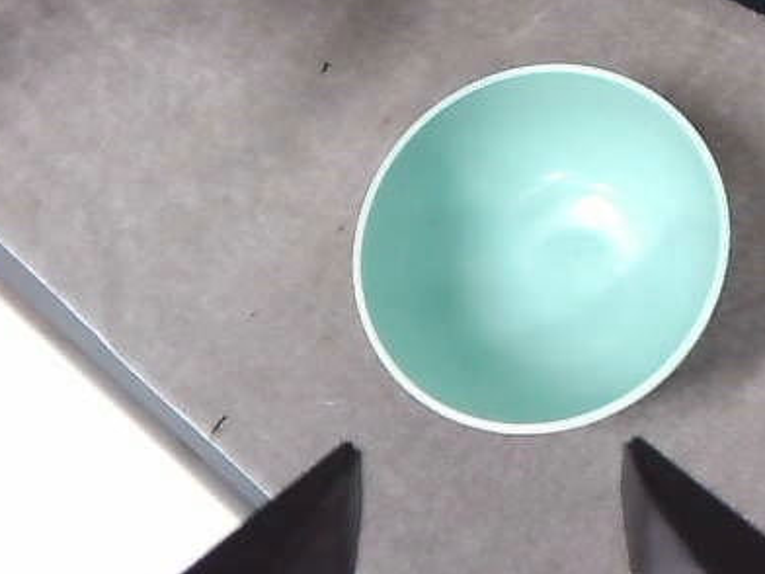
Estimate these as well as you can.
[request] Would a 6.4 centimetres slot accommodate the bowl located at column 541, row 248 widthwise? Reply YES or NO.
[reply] NO
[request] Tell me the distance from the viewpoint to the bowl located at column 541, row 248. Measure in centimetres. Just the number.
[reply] 32.9
